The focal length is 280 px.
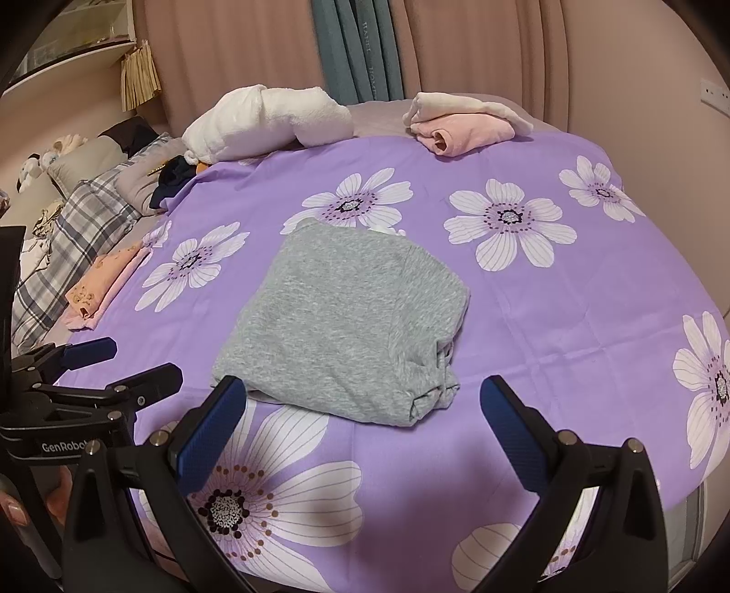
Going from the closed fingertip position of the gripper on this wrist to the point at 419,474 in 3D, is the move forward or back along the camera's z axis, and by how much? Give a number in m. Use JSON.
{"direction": "forward", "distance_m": 0.056}

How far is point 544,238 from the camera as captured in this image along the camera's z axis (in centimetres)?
36.1

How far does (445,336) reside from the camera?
0.753ft

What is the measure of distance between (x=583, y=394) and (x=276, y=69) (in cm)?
163.3

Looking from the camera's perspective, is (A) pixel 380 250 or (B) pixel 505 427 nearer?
(B) pixel 505 427

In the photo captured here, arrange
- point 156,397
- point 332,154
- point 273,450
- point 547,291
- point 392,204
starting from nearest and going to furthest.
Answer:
1. point 156,397
2. point 273,450
3. point 547,291
4. point 392,204
5. point 332,154

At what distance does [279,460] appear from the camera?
206 mm

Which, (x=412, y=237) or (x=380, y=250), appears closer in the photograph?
(x=380, y=250)

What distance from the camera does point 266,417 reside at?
23.6cm

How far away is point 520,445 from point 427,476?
0.462 ft

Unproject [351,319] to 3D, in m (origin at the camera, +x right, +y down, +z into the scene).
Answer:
(-0.014, 0.019, 0.272)

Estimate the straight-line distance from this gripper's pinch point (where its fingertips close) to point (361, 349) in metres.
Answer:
0.110

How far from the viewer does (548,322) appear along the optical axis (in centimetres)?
26.1

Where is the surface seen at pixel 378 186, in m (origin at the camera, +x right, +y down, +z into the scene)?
(0.025, -0.230, 0.539)

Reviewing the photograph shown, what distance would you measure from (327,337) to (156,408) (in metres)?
0.236

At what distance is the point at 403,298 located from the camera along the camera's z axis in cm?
27.8

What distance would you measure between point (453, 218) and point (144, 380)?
0.446 metres

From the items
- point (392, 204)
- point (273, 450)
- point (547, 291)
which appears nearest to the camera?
point (273, 450)

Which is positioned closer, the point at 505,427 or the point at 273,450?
the point at 505,427

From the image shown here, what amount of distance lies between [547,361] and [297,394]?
0.772 feet

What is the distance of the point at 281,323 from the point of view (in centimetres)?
26.5

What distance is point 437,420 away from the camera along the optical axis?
21.5 centimetres

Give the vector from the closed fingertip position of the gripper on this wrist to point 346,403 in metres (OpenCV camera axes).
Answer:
(-0.016, 0.048, 0.088)

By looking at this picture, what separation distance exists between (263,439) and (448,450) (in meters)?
0.160

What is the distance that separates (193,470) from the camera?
0.062 meters

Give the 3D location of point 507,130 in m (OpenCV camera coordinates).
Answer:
(0.338, -0.404, 0.518)

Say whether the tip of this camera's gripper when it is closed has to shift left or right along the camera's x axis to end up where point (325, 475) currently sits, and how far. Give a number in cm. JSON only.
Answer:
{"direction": "left", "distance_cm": 3.4}
